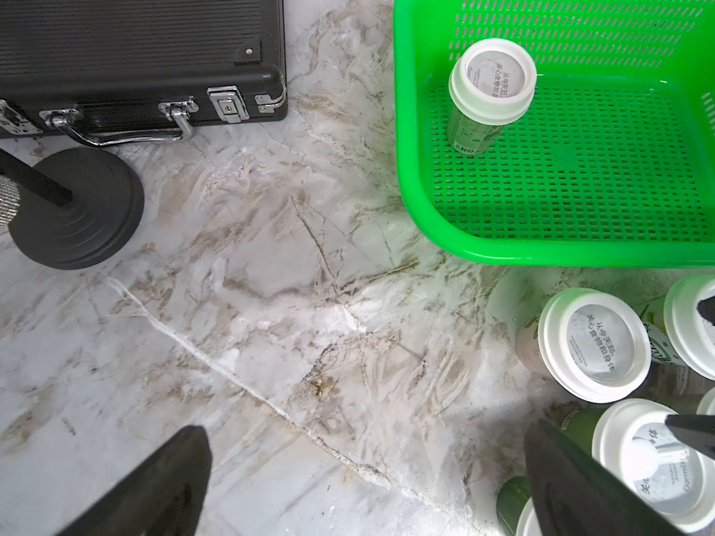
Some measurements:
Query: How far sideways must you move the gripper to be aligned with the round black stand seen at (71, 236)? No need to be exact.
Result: left by 26cm
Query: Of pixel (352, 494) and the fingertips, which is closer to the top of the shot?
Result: the fingertips
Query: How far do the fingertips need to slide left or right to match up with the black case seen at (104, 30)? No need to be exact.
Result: left by 23cm
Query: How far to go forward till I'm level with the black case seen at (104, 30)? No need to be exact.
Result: 29cm
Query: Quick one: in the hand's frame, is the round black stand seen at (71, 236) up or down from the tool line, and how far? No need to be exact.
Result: down by 4cm
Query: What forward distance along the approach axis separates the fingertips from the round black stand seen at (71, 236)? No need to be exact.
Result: 20cm
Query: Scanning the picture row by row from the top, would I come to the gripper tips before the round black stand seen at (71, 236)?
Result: no
